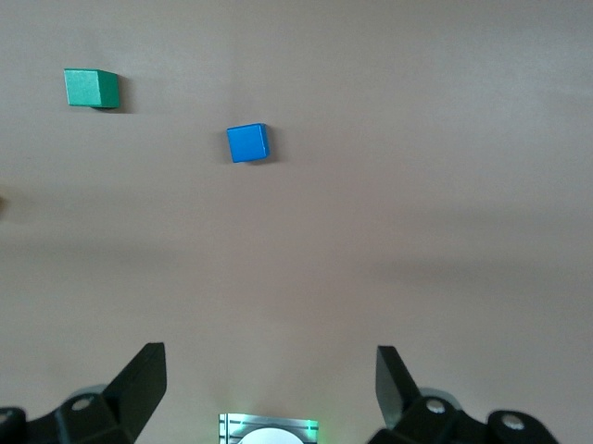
what's the in-plane offset to the blue block seen at column 247, row 141 from the tool tip's line
I need it in millimetres. Format: JSON Count right and up as positive.
=> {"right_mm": -59, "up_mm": 136}
How far does the TCP still need to travel forward to reach the level of the blue block seen at column 247, row 141, in millimetres? Format: JSON
=> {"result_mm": 368}
